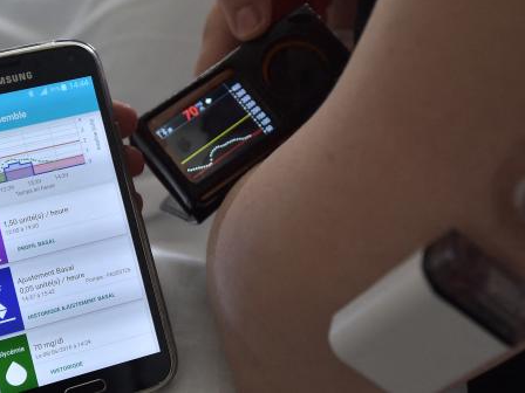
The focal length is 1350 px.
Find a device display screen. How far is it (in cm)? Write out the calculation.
Pixel: (211, 126)
Edges: (166, 151), (256, 102)
Size in the image = sqrt((256 - 166)**2 + (151 - 102)**2) = 102 px
Actual size ~ 4.1 cm
Distance from the camera = focal length * actual size / size in the image = 1350 * 4.1 / 102 = 54.3 cm
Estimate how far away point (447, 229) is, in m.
0.412
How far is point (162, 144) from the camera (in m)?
0.543
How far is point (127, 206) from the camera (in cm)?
53.3
